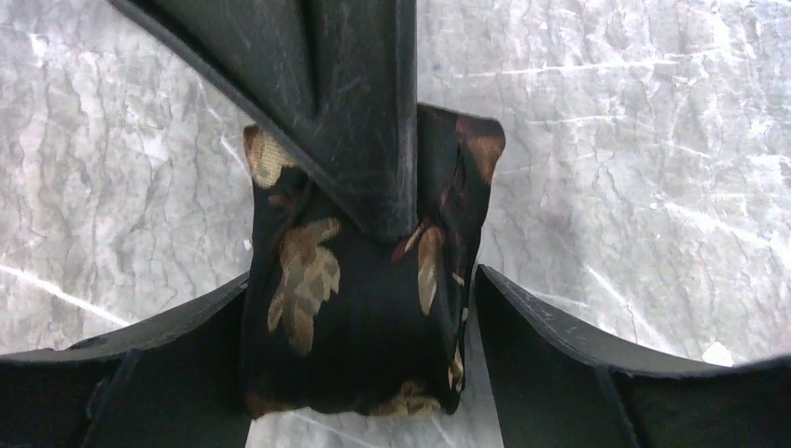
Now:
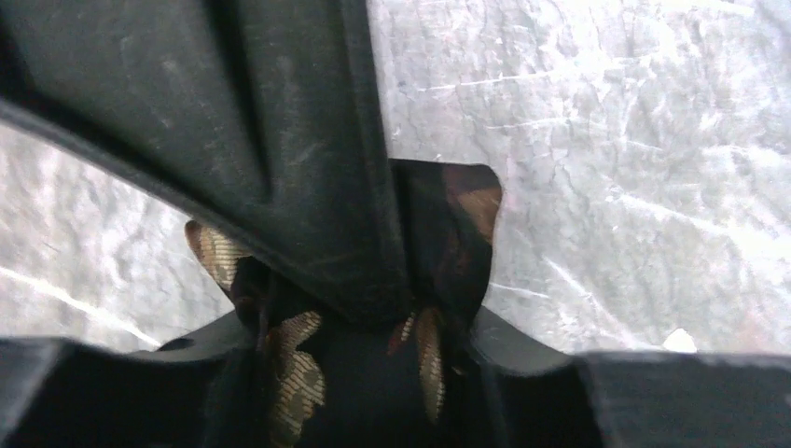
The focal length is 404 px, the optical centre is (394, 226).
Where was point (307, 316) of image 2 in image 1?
moved
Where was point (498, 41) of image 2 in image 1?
[543, 26]
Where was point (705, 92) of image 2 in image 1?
[757, 97]
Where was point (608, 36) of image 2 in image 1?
[660, 29]
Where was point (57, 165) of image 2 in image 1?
[40, 139]
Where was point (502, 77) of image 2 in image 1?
[546, 66]
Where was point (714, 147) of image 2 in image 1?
[763, 157]
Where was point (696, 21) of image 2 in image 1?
[753, 19]
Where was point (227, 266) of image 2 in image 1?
moved
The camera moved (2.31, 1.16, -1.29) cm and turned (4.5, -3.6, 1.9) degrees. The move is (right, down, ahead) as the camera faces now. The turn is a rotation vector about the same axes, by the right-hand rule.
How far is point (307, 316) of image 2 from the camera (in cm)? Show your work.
Same point in image 1: it moved, so can't triangulate
Estimated depth ≈ 8.9 cm
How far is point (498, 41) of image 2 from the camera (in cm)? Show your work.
Same point in image 1: (543, 26)
Lens distortion: small
With the camera's turn undone = (543, 26) rotated by (-4.5, 3.6, -1.9) degrees = (560, 55)
Disparity in x = 560 - 498 = 62 px
Pixels from centre = 560 - 394 = 166 px
Depth = (focal length · move right - pixels from centre · move ahead) / disparity = (404 · 2.31 - 166 · (-1.29)) / 62 = (933.24 - (-214.14)) / 62 = 1147.38 / 62 = 18.5 cm
